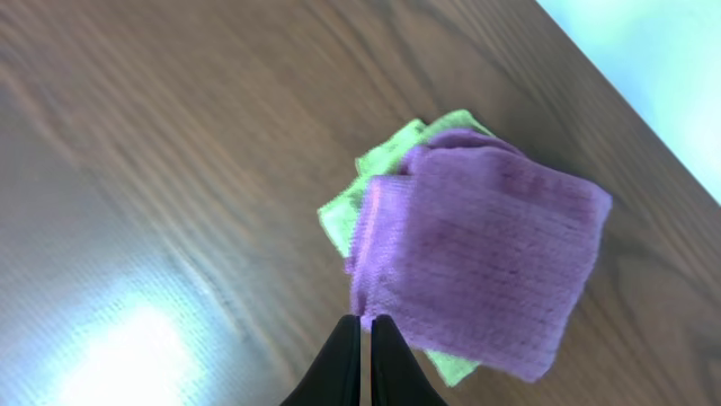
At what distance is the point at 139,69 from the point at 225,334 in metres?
0.197

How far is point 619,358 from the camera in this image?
0.931 feet

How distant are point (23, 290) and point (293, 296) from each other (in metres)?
0.175

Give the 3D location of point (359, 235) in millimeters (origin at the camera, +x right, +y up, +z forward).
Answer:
(-2, -18, 206)

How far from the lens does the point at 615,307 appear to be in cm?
28.7

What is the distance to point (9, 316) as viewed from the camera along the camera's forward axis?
0.236 meters

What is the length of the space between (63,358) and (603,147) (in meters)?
0.426

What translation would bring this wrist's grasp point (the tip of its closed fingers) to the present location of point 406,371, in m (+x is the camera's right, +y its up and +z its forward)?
(0.009, 0.004, -0.031)

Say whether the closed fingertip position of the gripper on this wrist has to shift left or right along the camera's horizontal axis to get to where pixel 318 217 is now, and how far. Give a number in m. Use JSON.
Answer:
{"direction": "left", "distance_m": 0.031}

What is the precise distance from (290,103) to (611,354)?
314 millimetres

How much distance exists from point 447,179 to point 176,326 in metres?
0.203

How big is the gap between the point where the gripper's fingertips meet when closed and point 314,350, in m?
0.179

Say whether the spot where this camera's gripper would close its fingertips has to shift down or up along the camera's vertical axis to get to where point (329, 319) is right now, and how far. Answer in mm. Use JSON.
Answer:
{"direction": "down", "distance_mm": 49}

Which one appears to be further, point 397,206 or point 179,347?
point 179,347

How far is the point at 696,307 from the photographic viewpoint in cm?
29.6

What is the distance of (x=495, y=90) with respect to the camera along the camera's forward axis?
11.55 inches

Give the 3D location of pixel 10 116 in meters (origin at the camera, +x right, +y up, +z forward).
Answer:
(-0.239, 0.059, 0.246)

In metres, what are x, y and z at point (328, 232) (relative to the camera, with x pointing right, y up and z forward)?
(-0.025, -0.021, 0.264)

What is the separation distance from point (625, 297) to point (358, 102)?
0.262 meters

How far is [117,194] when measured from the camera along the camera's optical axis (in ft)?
0.821

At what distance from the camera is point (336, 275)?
0.864 ft

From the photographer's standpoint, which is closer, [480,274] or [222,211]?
[480,274]

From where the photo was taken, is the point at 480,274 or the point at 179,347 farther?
the point at 179,347

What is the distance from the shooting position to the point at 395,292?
0.633ft

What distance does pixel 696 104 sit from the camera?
0.306m
